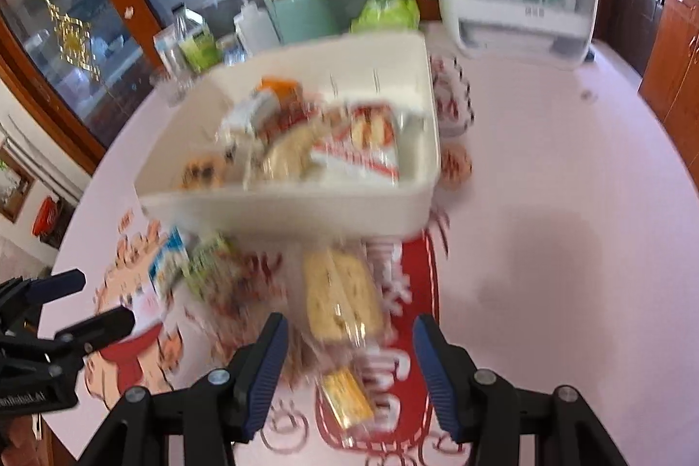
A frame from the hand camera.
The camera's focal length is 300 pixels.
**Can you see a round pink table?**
Yes.

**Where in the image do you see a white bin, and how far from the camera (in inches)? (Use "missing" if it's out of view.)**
291,209, 9in

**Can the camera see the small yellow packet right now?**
Yes.

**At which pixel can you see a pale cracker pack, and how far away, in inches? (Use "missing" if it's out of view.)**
342,292, 9in

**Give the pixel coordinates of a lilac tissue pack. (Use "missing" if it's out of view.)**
missing

